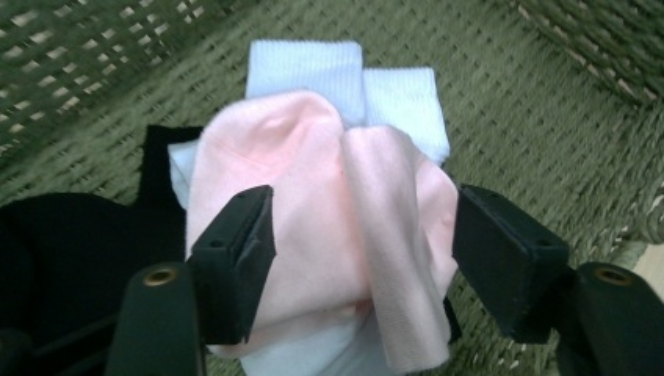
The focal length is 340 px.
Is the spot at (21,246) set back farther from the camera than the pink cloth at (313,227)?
Yes.
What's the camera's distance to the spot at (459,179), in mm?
About 209mm.
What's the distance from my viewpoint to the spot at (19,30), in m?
About 0.147m.
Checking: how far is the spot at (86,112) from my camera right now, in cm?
About 19.3cm.
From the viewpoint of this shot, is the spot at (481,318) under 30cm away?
Yes.
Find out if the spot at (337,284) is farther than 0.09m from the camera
Yes.
